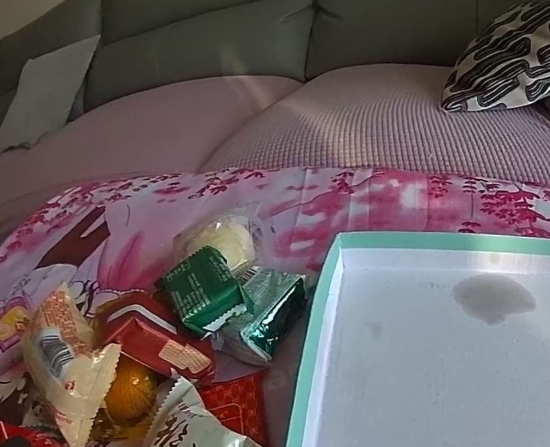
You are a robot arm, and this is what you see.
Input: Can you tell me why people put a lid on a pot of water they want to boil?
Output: To trap heat so it boils faster
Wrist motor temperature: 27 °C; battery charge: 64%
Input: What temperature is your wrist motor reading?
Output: My wrist motor is reading 27 °C.
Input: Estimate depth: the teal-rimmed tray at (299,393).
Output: 19.3 centimetres
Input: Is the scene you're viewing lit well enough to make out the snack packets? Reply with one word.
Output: Yes
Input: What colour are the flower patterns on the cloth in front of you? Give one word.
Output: Pink
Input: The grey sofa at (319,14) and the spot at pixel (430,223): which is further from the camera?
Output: the grey sofa at (319,14)
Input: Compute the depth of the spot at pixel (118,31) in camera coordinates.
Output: 121.0 centimetres
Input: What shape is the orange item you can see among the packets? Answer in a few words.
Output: Round, like a ball
